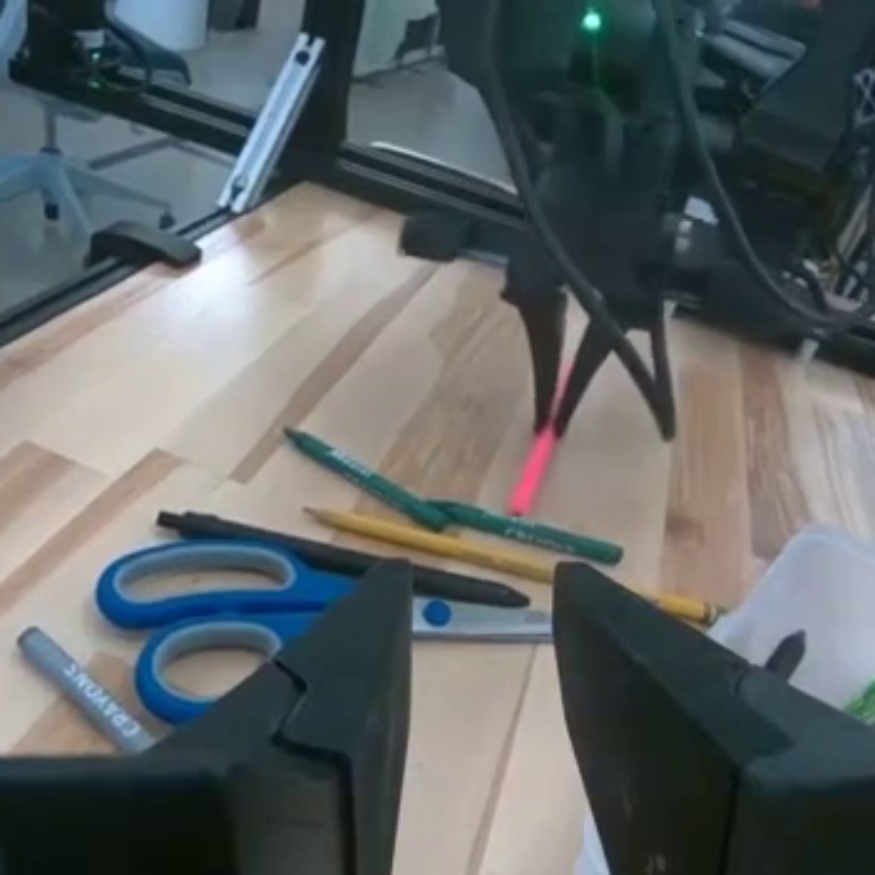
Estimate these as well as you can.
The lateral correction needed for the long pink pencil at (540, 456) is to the right.
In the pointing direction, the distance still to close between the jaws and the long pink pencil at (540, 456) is 0.281 metres.
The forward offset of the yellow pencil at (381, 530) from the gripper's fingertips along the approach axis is 0.203 metres.
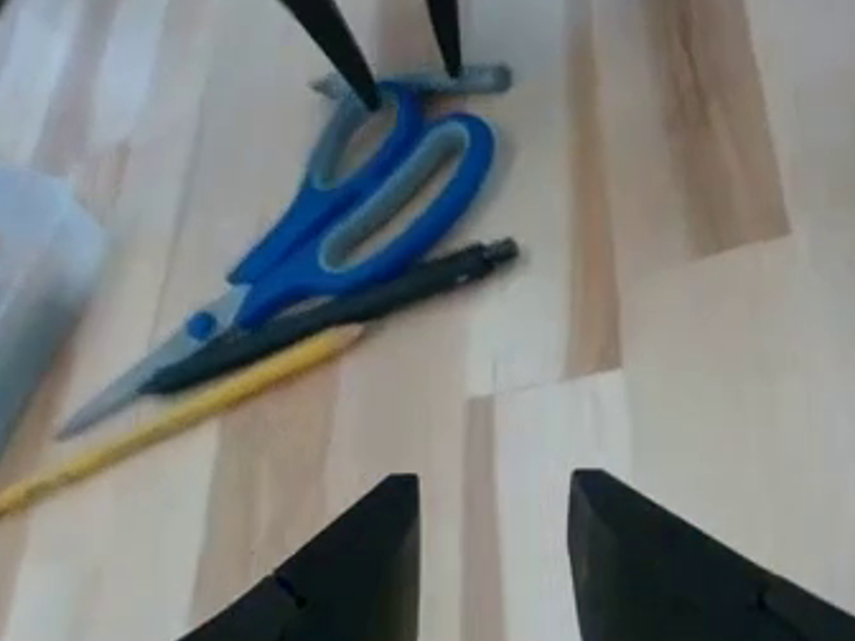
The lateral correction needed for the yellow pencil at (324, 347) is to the left.
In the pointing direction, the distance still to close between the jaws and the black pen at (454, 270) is 0.137 metres.
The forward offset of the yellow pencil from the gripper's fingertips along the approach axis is 0.144 metres.
